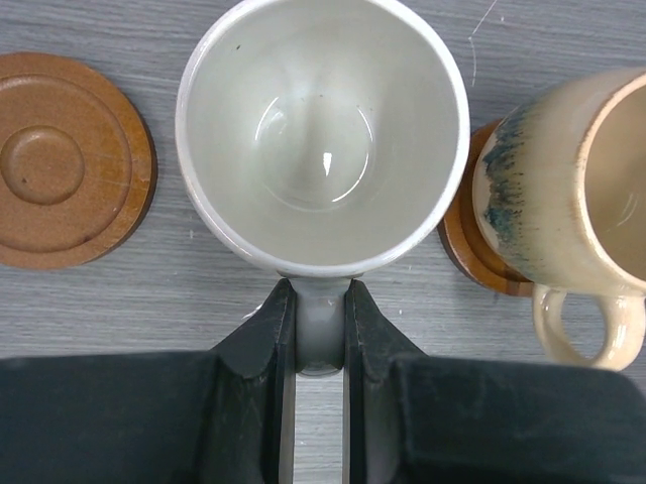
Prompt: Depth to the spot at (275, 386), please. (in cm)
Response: Somewhere near 6.6 cm.

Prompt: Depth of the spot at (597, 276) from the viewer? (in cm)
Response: The camera is 15.2 cm from the spot at (597, 276).

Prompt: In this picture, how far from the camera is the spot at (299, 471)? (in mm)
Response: Estimated at 235 mm.

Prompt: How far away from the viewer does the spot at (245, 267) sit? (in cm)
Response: Depth: 22.4 cm.

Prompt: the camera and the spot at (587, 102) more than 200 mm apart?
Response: no

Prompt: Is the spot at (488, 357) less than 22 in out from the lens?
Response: yes

